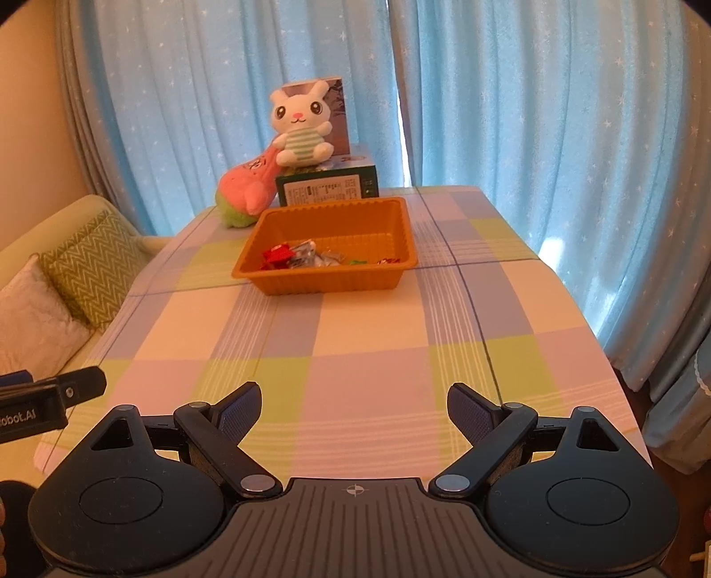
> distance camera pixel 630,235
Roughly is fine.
Approximately 0.72 metres.
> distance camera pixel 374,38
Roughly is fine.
Approximately 0.62 metres.
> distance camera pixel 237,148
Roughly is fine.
Approximately 0.96 metres.
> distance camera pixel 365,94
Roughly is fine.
Approximately 0.74 metres.
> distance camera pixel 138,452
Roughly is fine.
Approximately 0.06 metres.
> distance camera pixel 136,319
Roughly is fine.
Approximately 0.52 metres.
